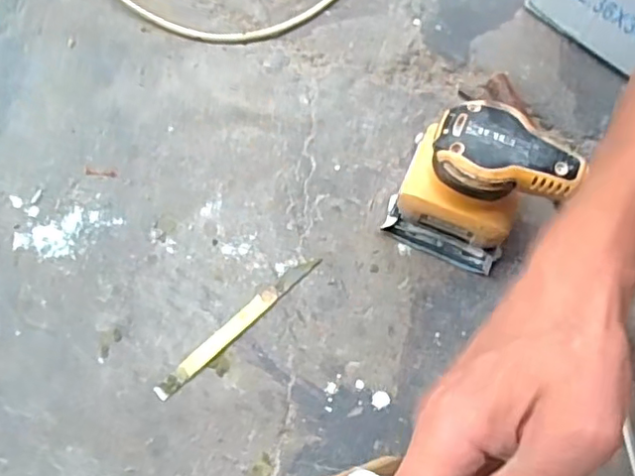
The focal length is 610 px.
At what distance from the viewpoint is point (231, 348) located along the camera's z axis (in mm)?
527

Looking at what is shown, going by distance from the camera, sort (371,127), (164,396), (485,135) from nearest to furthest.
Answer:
(485,135)
(164,396)
(371,127)

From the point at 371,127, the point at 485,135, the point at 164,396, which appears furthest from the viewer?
the point at 371,127

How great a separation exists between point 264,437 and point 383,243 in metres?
0.20

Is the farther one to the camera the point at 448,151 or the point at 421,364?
the point at 421,364

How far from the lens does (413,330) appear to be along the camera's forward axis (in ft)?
1.76

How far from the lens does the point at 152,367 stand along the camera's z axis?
20.46 inches

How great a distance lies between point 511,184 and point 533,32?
0.27 meters

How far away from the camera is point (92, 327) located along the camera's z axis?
1.736 ft

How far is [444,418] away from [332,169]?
15.00 inches

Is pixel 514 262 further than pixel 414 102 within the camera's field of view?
No

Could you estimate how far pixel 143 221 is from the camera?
565 mm

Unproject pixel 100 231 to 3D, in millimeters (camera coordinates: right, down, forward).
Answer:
(-202, -6, 559)

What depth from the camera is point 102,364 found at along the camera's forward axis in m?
0.52

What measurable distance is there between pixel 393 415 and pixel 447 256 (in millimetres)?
148

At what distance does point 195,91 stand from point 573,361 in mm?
484

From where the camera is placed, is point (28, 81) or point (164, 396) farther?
point (28, 81)

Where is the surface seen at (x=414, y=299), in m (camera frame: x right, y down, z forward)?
(0.086, 0.055, 0.546)

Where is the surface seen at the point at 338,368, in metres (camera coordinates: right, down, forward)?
(0.018, 0.112, 0.524)

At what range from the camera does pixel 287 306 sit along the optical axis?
0.54 meters

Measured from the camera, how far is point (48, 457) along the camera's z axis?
0.49 metres

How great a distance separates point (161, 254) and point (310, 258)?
13.7 cm

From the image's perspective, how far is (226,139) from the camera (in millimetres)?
596
